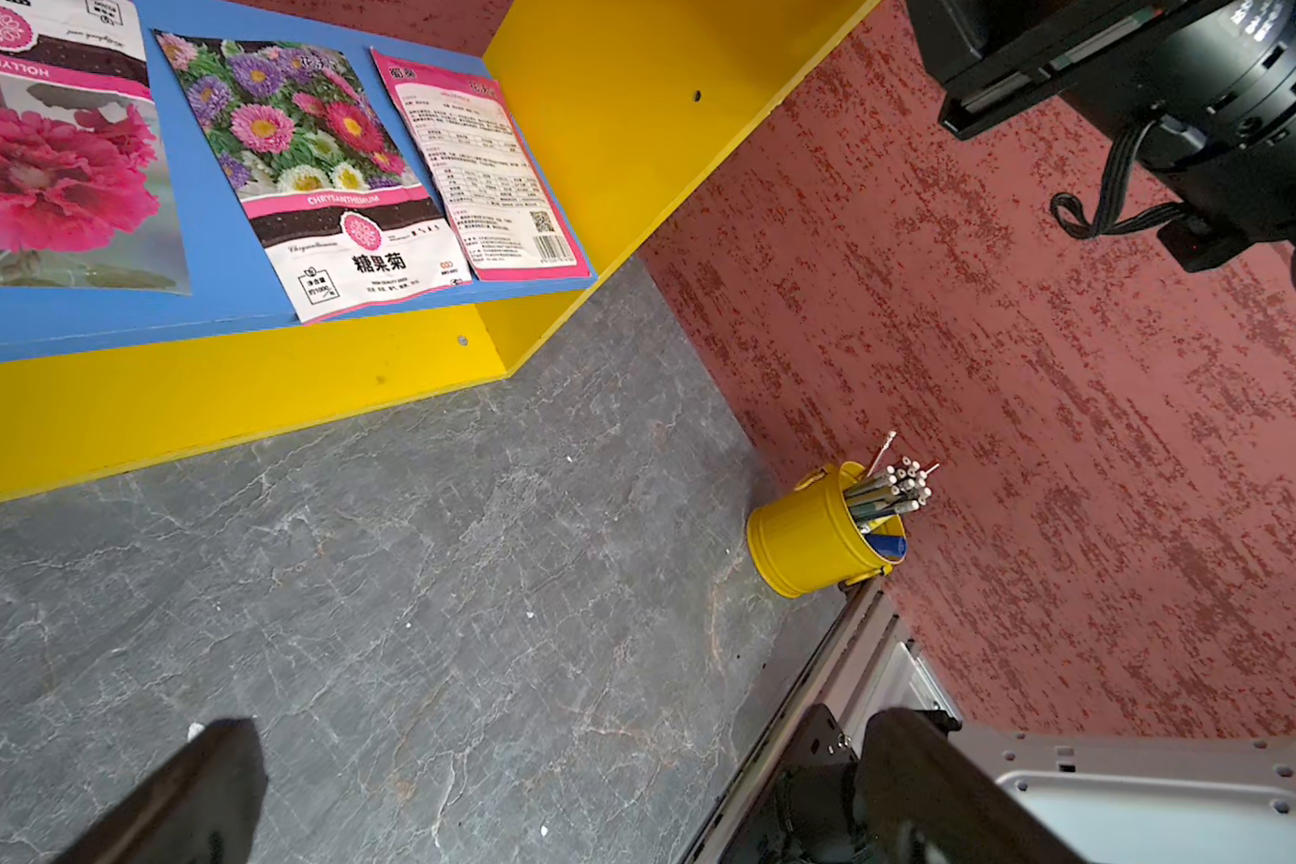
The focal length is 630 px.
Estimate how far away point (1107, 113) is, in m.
0.215
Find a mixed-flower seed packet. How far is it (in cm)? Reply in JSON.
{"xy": [346, 219], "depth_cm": 34.3}
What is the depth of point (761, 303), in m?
0.765
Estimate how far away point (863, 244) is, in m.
0.676
